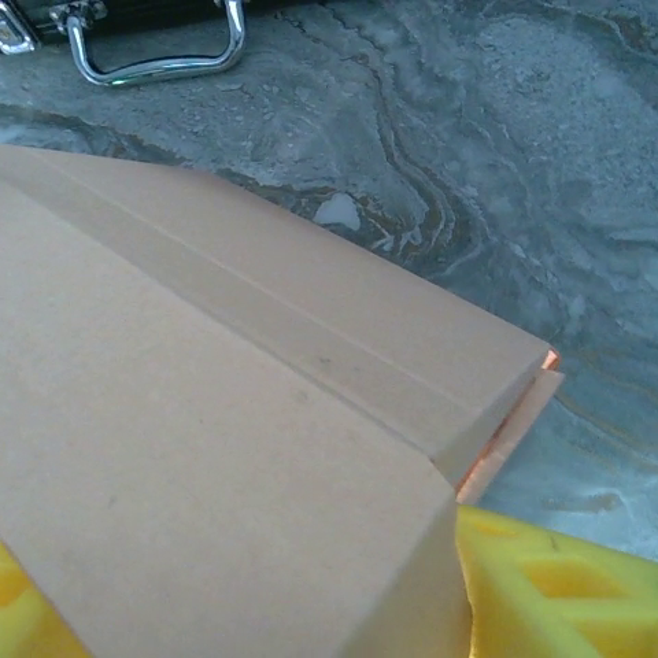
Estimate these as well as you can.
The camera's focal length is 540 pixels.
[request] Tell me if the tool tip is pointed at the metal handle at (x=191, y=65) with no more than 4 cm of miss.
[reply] no
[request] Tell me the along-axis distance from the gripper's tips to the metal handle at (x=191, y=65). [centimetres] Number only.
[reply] 25.5
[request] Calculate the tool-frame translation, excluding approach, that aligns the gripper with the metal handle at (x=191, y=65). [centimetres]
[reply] left: 4.3, up: 7.9
